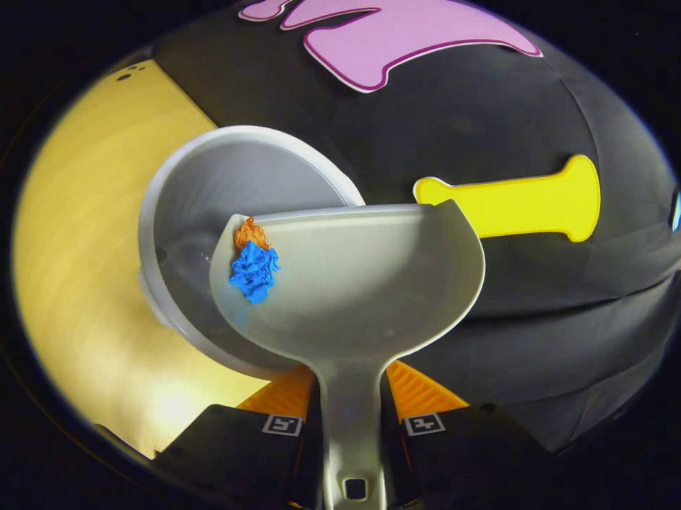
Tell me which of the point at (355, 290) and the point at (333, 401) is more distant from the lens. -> The more distant is the point at (355, 290).
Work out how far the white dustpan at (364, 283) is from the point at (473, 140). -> ~396 millimeters
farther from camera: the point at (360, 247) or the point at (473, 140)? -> the point at (473, 140)
